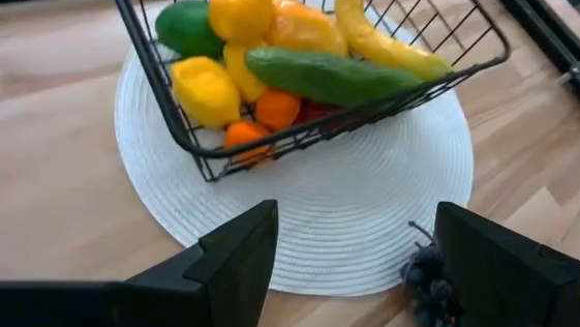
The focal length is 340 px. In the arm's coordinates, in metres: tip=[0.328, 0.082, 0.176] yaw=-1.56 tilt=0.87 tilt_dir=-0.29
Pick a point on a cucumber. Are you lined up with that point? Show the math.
Cucumber: pixel (336, 73)
Going straight down, the gripper lands at: (271, 285)
Offset right in the image ≈ 0.031 m
Offset up in the image ≈ 0.161 m
Image right, in the arm's axes = (cos(yaw), sin(yaw)) = (cos(-1.56), sin(-1.56)) = (0.011, -1.000)
Image up, in the arm's axes = (-sin(yaw), cos(yaw)) = (1.000, 0.011)
Move = offset right * image right + offset up * image up = 0.031 * (0.011, -1.000) + 0.161 * (1.000, 0.011) = (0.161, -0.029) m
Goal = tip + move = (0.328, 0.082) + (0.161, -0.029) = (0.489, 0.053) m
Distance to move = sqrt(0.161^2 + (-0.029)^2) = 0.164 m
Lined up (within 0.02 m)? 0.164 >= 0.02, so no
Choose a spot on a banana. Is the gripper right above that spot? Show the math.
Banana: pixel (377, 33)
Going straight down, the gripper lands at: (271, 285)
Offset right in the image ≈ 0.082 m
Offset up in the image ≈ 0.241 m
Image right, in the arm's axes = (cos(yaw), sin(yaw)) = (cos(-1.56), sin(-1.56)) = (0.011, -1.000)
Image up, in the arm's axes = (-sin(yaw), cos(yaw)) = (1.000, 0.011)
Move = offset right * image right + offset up * image up = 0.082 * (0.011, -1.000) + 0.241 * (1.000, 0.011) = (0.242, -0.079) m
Goal = tip + move = (0.328, 0.082) + (0.242, -0.079) = (0.570, 0.003) m
Distance to move = sqrt(0.242^2 + (-0.079)^2) = 0.255 m
Lined up (within 0.02 m)? 0.255 >= 0.02, so no
